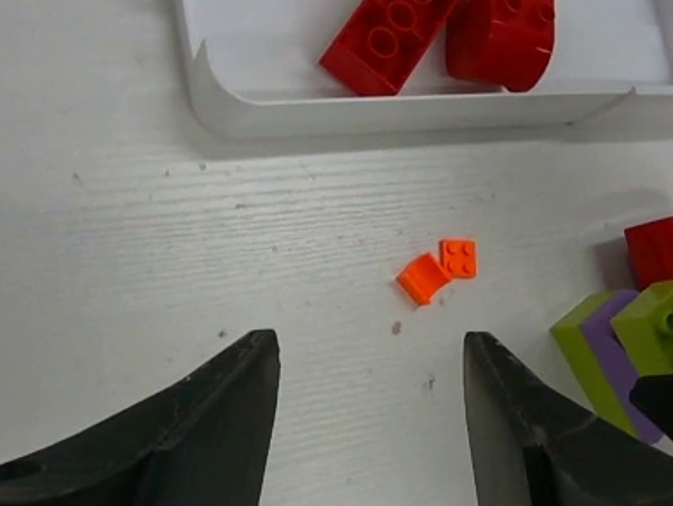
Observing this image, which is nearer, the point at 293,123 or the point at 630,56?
the point at 293,123

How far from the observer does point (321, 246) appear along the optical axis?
27.2 cm

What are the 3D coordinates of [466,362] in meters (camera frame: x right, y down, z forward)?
(0.029, 0.025, 0.152)

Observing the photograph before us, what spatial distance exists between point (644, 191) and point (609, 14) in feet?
0.311

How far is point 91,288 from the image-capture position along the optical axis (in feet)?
0.786

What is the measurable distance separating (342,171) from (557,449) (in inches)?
8.28

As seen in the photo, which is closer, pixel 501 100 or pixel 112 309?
pixel 112 309

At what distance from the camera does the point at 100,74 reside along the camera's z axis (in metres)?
0.254

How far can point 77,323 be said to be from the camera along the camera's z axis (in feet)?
0.774

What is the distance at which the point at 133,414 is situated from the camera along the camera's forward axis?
0.325ft

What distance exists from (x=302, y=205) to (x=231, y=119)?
44 millimetres

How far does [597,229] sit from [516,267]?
54mm

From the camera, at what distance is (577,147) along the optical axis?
1.080 feet

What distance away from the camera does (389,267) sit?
0.280m

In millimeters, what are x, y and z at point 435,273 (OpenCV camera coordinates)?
(41, 8, 282)

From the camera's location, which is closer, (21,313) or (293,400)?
(21,313)

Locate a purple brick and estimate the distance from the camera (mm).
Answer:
(609, 353), 276 mm

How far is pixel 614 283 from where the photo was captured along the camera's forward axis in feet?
1.058

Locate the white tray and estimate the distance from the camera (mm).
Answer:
[421,109], 267 mm
